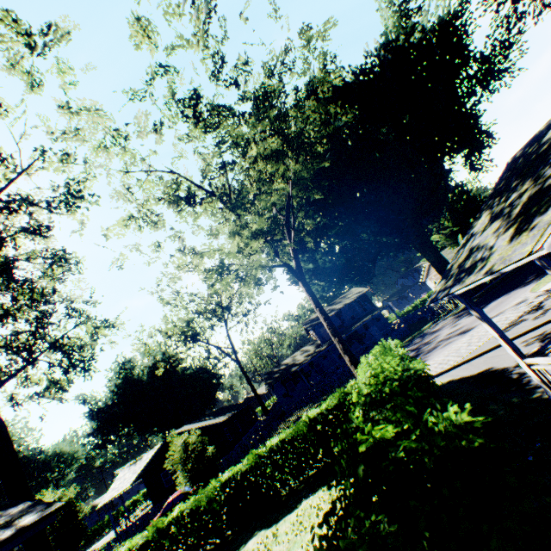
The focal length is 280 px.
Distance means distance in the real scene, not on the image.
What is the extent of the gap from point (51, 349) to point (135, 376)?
144ft

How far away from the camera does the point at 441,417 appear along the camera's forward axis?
9.36 ft

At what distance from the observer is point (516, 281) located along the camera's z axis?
2309 centimetres

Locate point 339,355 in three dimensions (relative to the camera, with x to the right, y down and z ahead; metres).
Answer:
(9.57, 12.02, 41.12)

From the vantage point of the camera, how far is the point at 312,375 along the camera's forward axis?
40.8 meters

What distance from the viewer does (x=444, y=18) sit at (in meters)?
22.0

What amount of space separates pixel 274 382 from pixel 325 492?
3085 cm

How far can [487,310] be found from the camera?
2031cm

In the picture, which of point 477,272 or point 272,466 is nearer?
point 477,272

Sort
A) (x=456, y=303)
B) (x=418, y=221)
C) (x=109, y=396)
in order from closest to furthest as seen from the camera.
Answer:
(x=456, y=303) < (x=418, y=221) < (x=109, y=396)

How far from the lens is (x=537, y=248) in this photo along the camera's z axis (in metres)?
4.36

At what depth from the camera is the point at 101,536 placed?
174 feet

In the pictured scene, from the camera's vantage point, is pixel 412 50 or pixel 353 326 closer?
pixel 412 50

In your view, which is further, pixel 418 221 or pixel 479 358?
pixel 418 221

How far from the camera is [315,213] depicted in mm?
35219

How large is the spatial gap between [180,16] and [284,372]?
39.7 meters

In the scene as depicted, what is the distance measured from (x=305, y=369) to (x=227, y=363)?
1949 cm

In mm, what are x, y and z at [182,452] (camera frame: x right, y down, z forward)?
(-5563, 10536, 16406)

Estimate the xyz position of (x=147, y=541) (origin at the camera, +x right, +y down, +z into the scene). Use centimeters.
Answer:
(-575, 1194, 1238)

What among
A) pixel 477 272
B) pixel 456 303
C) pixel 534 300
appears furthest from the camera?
pixel 456 303

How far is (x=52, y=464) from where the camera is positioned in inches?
2753

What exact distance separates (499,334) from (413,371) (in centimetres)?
400

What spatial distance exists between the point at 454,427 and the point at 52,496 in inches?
1516
